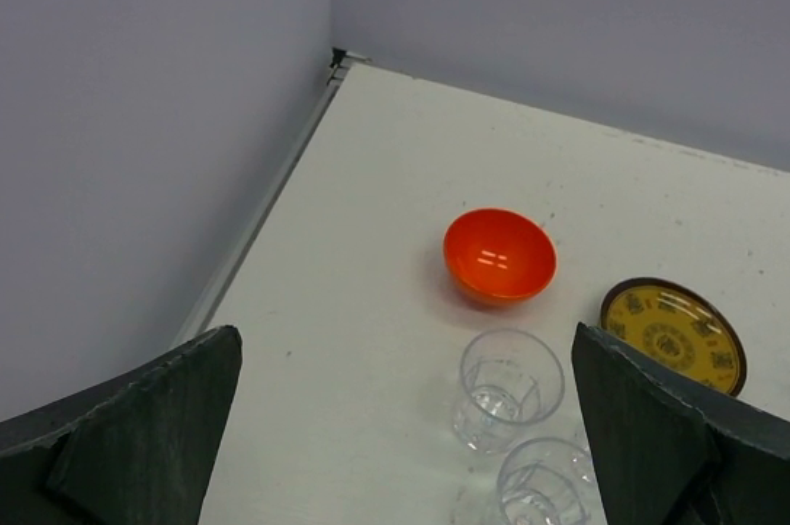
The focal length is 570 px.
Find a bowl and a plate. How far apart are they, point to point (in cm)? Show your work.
Bowl: pixel (500, 254), depth ≈ 58.7 cm
Plate: pixel (673, 334), depth ≈ 57.4 cm
Difference in the image plane ≈ 19.3 cm
Depth difference = 58.7 − 57.4 = 1.3 cm
Distance = √(difference in the image plane² + depth difference²) = √(19.3² + 1.3²) = 19.3 cm
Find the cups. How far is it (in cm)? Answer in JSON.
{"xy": [508, 389], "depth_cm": 52.8}
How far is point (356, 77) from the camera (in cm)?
78.6
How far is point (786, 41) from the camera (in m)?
0.68
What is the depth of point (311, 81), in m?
0.77
